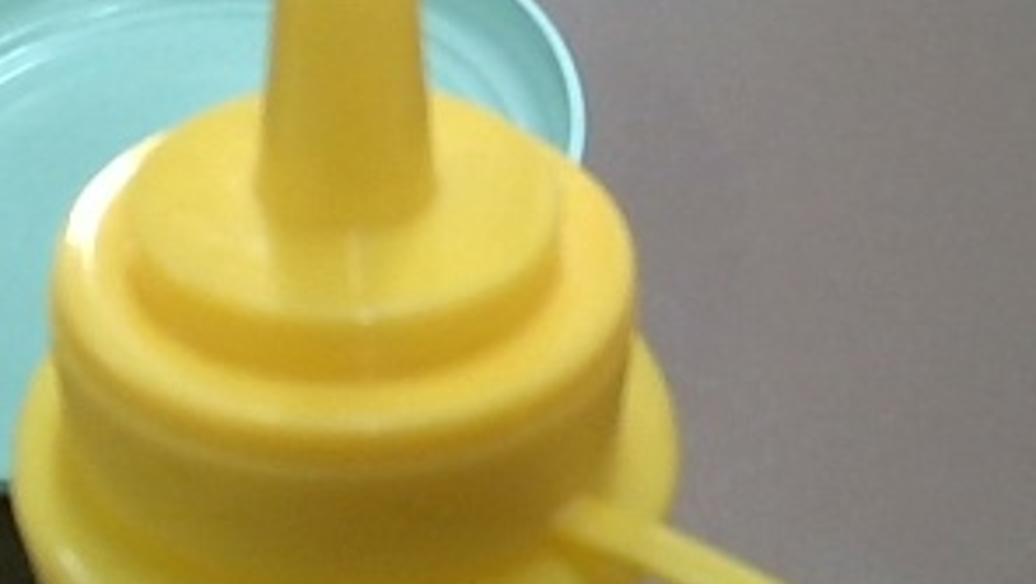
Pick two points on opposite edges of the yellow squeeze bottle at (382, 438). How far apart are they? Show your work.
True size ≈ 3.3 cm
Endpoints: (54, 319), (564, 504)
Size in the image = √((564 − 54)² + (504 − 319)²) = 543 px
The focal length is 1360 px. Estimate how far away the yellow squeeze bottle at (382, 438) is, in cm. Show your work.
Depth = focal length × true size / size in the image = 1360 × 3.3 / 543 = 8.3 cm
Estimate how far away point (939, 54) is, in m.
0.358
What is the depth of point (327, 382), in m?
0.078
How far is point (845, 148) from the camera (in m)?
0.334
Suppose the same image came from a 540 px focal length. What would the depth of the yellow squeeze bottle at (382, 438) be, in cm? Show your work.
Depth = focal length × true size / size in the image = 540 × 3.3 / 543 = 3.3 cm
